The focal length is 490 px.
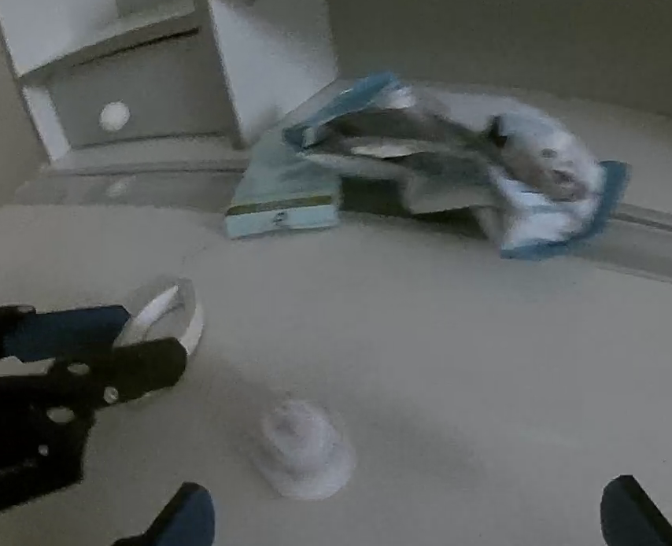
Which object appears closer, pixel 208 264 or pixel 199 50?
pixel 208 264

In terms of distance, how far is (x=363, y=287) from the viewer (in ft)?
0.680

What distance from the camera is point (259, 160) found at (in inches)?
10.65

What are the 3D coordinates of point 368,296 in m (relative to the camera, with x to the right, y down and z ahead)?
(0.014, 0.010, 0.203)

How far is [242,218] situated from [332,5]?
0.758 feet

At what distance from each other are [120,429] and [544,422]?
0.161 meters

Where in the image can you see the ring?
(170,311)

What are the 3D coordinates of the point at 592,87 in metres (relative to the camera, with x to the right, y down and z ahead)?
(0.187, -0.151, 0.316)

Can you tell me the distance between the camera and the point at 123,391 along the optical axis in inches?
5.64

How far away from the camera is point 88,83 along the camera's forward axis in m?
0.345

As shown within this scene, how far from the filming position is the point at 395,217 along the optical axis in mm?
239

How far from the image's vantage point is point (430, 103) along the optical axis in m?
0.205

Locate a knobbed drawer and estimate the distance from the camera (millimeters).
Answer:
(115, 116), 350 millimeters

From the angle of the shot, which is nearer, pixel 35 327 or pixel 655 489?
pixel 655 489

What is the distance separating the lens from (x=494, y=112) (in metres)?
0.195

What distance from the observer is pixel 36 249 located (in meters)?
0.314

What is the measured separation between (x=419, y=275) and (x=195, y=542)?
0.146 m

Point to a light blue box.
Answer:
(284, 193)

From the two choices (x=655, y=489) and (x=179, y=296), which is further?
(x=179, y=296)

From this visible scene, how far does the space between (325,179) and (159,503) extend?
16.8cm
